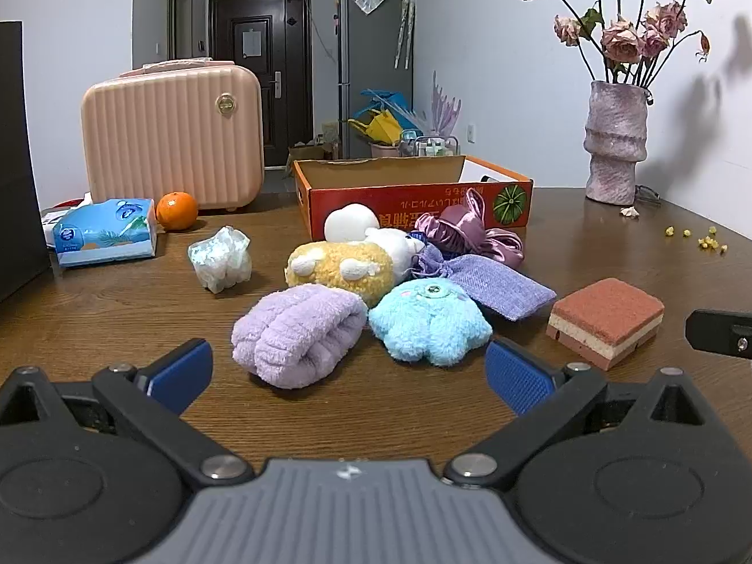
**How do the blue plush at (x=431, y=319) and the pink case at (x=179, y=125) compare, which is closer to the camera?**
the blue plush

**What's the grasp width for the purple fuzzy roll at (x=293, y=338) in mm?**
~69 millimetres

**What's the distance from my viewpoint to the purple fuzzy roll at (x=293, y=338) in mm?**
~270 millimetres

